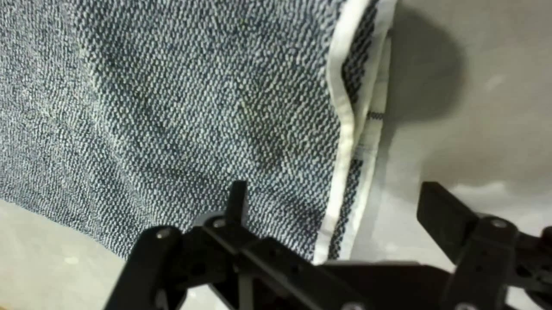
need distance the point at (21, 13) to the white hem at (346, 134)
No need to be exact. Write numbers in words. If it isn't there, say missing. twenty-two centimetres
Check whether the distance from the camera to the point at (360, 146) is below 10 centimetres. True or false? false
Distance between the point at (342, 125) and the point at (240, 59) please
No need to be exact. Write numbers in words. six centimetres
